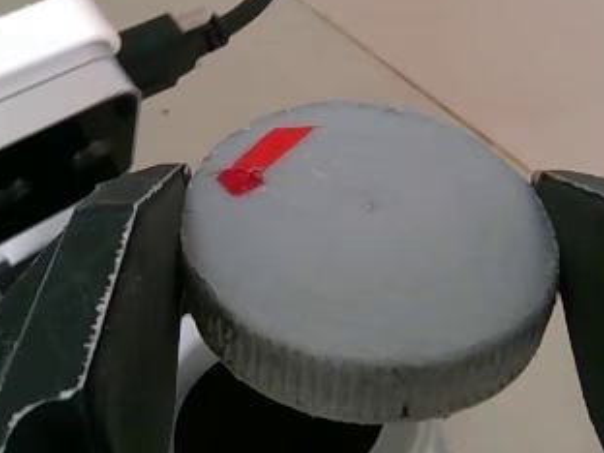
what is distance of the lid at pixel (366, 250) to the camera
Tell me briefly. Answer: The lid at pixel (366, 250) has a depth from the camera of 9.3 centimetres.
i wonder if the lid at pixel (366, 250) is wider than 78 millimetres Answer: nope
